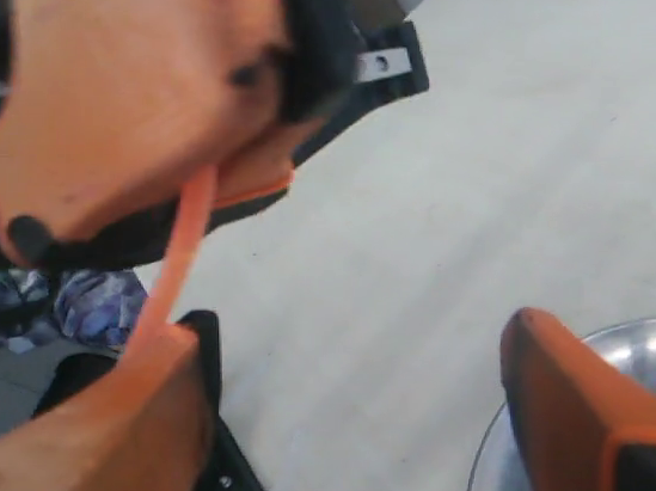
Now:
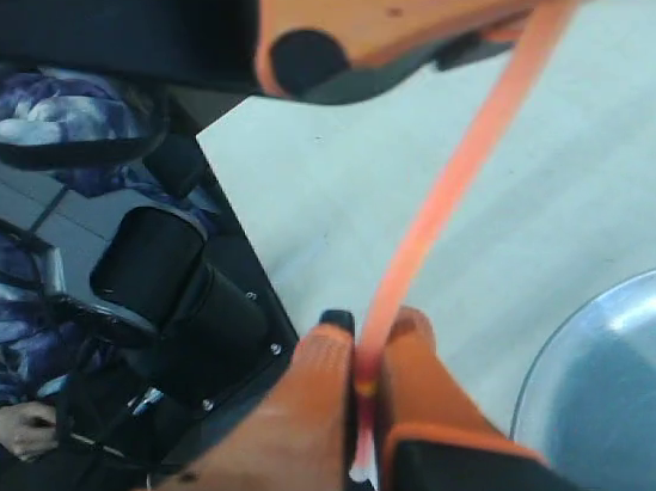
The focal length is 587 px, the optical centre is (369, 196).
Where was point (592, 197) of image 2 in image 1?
[512, 280]
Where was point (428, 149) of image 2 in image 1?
[359, 253]
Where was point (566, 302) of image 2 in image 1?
hidden
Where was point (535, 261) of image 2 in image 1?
[471, 350]
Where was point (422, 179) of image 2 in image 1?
[357, 283]
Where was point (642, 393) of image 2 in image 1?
hidden
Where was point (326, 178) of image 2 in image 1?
[266, 295]
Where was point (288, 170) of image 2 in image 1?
[227, 292]
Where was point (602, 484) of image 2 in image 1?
out of view
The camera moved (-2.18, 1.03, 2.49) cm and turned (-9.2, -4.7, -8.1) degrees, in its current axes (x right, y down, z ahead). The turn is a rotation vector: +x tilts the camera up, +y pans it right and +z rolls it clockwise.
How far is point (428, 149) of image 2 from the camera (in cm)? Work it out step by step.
Same point in image 1: (359, 253)
Lens distortion: small
Corrected for the turn = (359, 253) rotated by (9.2, 4.7, 8.1) degrees = (406, 160)
Shift in x = 406 - 428 = -22 px
Pixels from centre = 406 - 369 = 37 px
Depth = (focal length * move right - pixels from centre * move ahead) / shift = (587 * (-2.18) - 37 * 2.49) / (-22) = (-1279.66 - 92.13) / (-22) = -1371.79 / (-22) = 62.4 cm
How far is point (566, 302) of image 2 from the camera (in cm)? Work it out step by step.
Same point in image 1: hidden, so can't triangulate
Depth: about 43.2 cm
